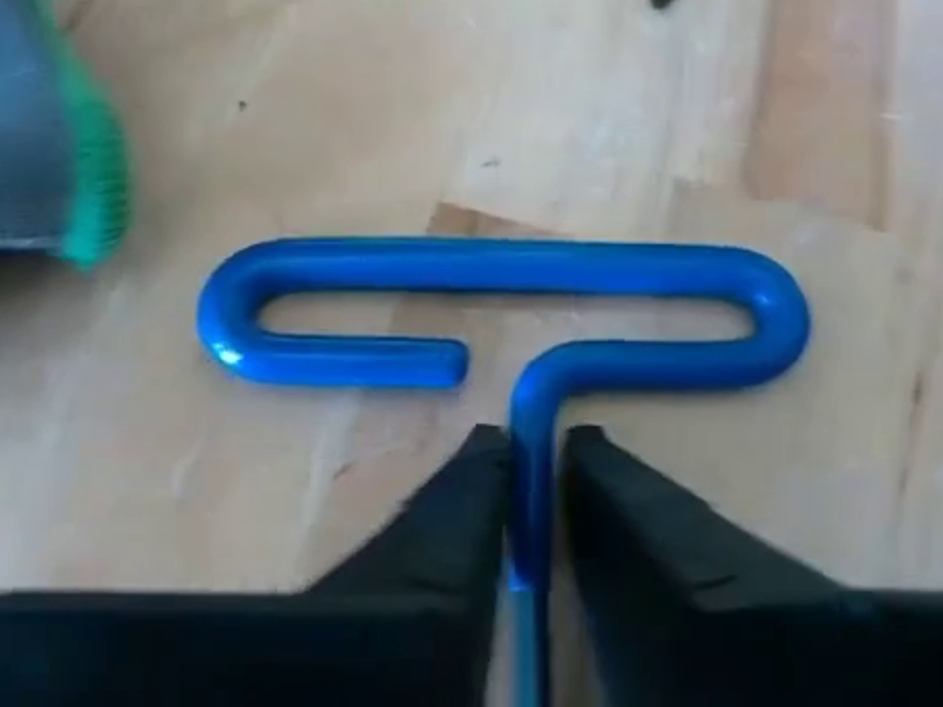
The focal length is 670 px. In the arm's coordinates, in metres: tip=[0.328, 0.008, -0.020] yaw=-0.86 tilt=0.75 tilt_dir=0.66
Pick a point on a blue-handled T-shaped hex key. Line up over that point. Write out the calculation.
Blue-handled T-shaped hex key: pixel (507, 267)
Where the gripper would land: (541, 456)
Error right in the image ≈ -0.006 m
Error up in the image ≈ 0.025 m
Image right, in the arm's axes = (cos(yaw), sin(yaw)) = (cos(-0.86), sin(-0.86)) = (0.652, -0.758)
Image up, in the arm's axes = (-sin(yaw), cos(yaw)) = (0.758, 0.652)
Move = error right · image right + error up · image up = -0.006 · (0.652, -0.758) + 0.025 · (0.758, 0.652) = (0.015, 0.021) m
New position = tip + move = (0.328, 0.008) + (0.015, 0.021) = (0.343, 0.029) m
Length of the move = √(0.015² + 0.021²) = 0.026 m
Lined up before the move (within 0.02 m)? 0.026 ≥ 0.02, so no
